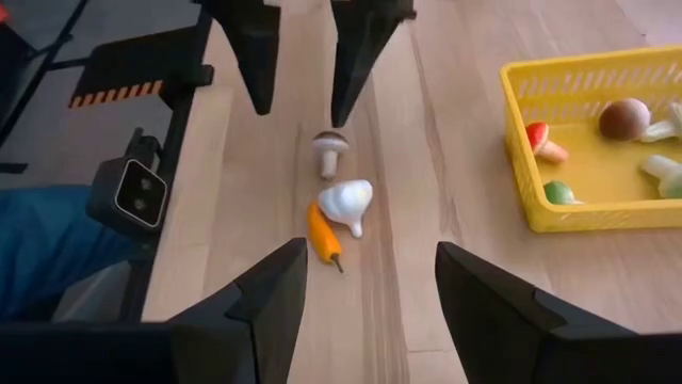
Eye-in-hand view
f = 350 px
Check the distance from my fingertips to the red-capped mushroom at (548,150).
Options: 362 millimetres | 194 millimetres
194 millimetres
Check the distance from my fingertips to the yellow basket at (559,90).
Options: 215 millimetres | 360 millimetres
215 millimetres
